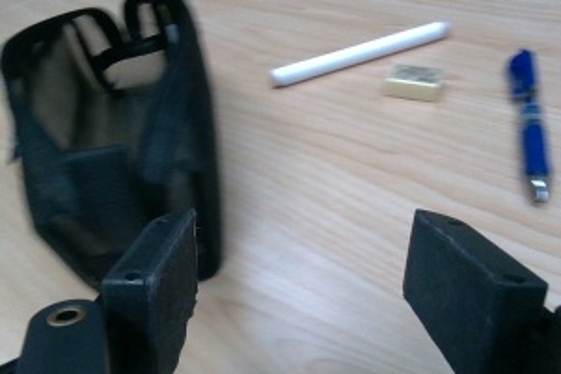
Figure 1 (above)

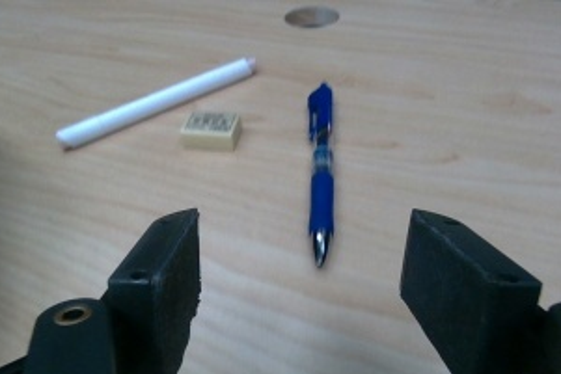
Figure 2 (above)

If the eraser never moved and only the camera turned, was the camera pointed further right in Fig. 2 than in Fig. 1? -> Yes
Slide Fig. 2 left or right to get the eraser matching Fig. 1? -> Right
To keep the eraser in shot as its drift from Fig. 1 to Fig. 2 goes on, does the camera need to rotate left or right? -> Left
